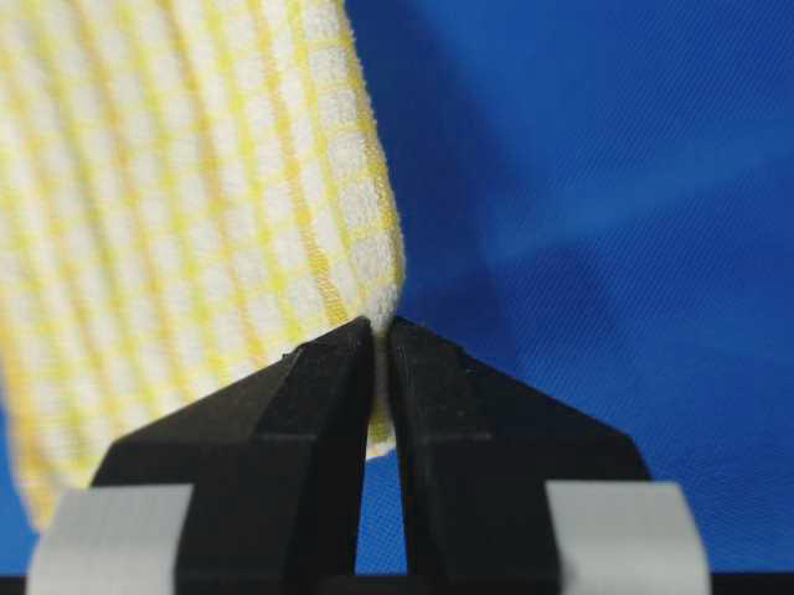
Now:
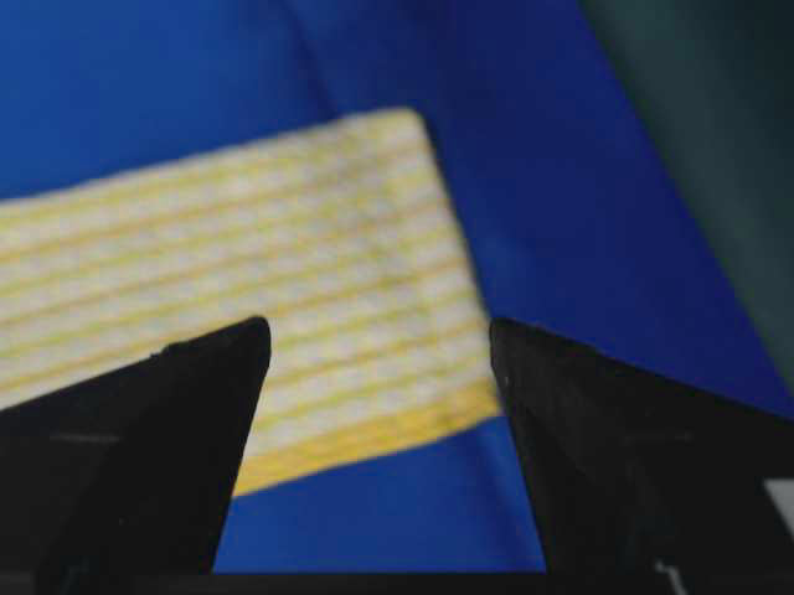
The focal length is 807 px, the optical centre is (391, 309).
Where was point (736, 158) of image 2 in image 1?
out of view
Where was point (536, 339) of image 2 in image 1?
on the gripper
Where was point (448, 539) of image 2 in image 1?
out of view
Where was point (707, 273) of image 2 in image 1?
out of view
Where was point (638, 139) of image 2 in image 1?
out of view
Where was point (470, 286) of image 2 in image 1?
out of view
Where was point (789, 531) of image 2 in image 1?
on the gripper
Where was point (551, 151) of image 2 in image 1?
out of view
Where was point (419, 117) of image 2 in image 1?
out of view
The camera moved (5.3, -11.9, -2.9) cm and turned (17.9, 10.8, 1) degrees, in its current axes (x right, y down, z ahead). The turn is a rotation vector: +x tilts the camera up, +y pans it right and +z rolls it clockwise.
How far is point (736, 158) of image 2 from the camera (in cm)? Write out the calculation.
In image 1: out of view, so can't triangulate
Depth: about 33.8 cm
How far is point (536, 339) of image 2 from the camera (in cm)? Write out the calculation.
In image 1: it moves with the camera, so can't triangulate
Depth: about 13.4 cm
